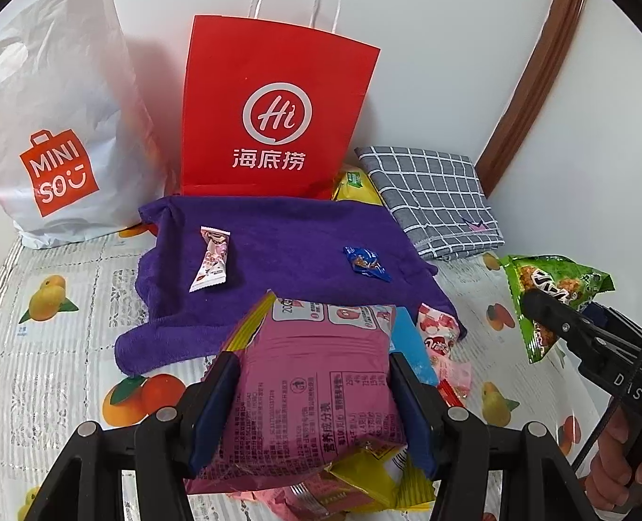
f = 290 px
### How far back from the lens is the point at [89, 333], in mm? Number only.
211

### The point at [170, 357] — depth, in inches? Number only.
8.6

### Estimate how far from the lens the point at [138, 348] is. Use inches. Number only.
7.7

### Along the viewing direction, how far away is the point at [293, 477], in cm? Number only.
7.9

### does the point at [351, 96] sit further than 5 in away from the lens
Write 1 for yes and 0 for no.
1

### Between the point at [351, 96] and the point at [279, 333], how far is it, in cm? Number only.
33.2

